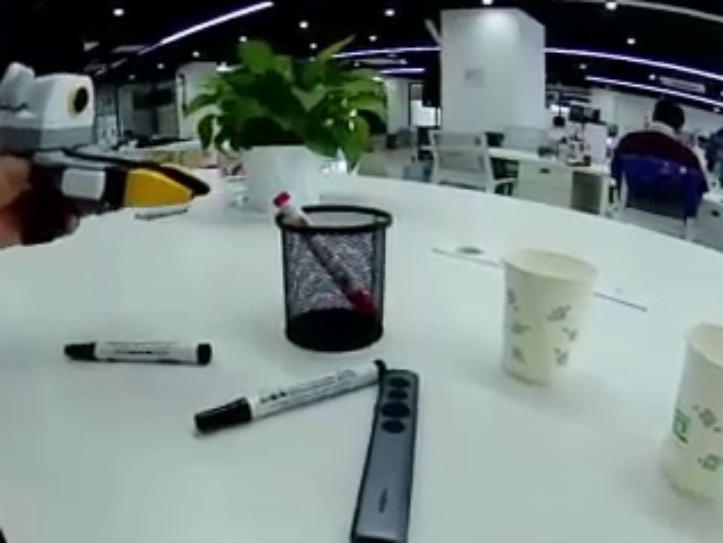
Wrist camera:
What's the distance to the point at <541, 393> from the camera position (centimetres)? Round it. Maybe 32 centimetres.
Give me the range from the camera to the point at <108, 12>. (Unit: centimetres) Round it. That's 476 centimetres.
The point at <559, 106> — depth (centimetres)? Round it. Somewhere near 588 centimetres.
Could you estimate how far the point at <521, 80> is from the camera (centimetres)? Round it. Close to 507 centimetres.
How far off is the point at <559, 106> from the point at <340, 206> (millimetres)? Around 6515 millimetres, point to point.
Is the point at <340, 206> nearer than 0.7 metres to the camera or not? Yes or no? Yes.
